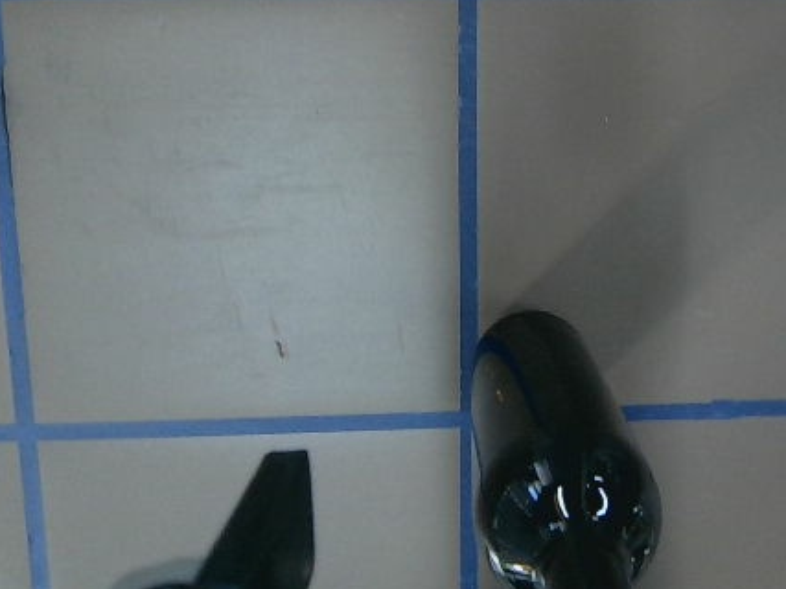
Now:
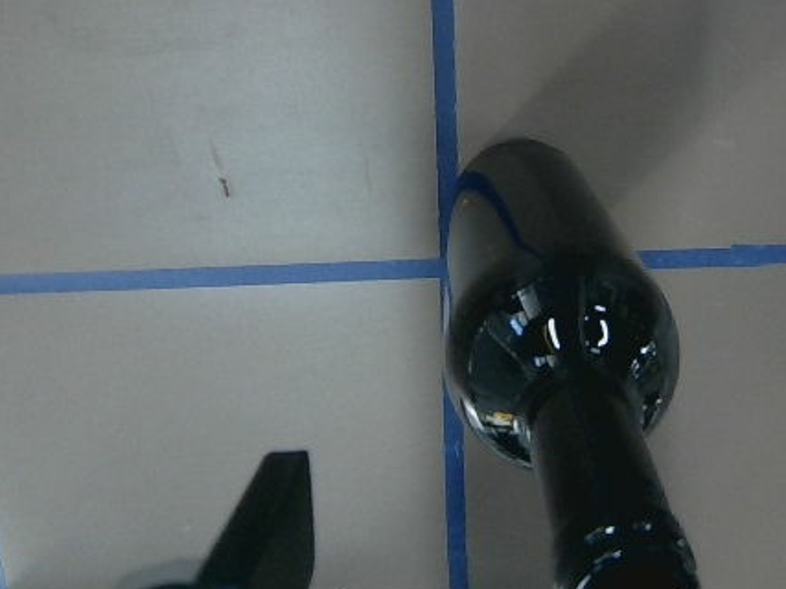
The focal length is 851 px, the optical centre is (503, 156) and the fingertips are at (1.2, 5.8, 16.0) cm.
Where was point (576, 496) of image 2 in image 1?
out of view
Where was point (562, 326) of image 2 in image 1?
[568, 496]
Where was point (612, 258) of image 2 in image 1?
[608, 436]
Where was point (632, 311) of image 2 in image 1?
[623, 480]
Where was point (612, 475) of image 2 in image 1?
out of view
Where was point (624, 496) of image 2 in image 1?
out of view
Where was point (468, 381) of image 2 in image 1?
[493, 534]
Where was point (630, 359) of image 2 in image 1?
[621, 525]
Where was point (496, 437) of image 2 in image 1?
[514, 582]
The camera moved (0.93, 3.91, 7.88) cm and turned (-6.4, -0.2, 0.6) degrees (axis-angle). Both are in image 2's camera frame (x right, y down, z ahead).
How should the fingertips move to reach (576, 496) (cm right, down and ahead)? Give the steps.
In image 1: out of view, so can't triangulate
Estimated depth ≈ 18.8 cm
Right of the camera = (x - centre x) × depth / focal length = (576 - 503) × 18.8 / 851 = 1.6 cm
Down from the camera = (y - centre y) × depth / focal length = (496 - 156) × 18.8 / 851 = 7.5 cm
Offset = (right, down, depth) - fingertips = (1.6, 7.5, 18.8) - (1.2, 5.8, 16.0) = (0.4, 1.7, 2.8) cm
If I closed now, would that point be between the fingertips? no
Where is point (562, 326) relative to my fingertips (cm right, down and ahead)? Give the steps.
In image 1: (568, 496)
Lens distortion: small
Corrected for the turn = (568, 496) rotated by (6.4, 0.2, -0.6) degrees = (571, 389)
Parallax in y = 389 - 326 = 63 px
Pixels from centre = 389 - 156 = 233 px
Depth = (focal length × move down - pixels from centre × move ahead) / parallax = (851 × 3.91 - 233 × 7.88) / 63 = (3327.41 - 1836.04) / 63 = 1491.37 / 63 = 23.7 cm
Right of the camera = (x - centre x) × depth / focal length = (562 - 503) × 23.7 / 851 = 1.6 cm
Down from the camera = (y - centre y) × depth / focal length = (326 - 156) × 23.7 / 851 = 4.7 cm
Offset = (right, down, depth) - fingertips = (1.6, 4.7, 23.7) - (1.2, 5.8, 16.0) = (0.4, -1.1, 7.7) cm
If I closed now, would that point be between the fingertips? no
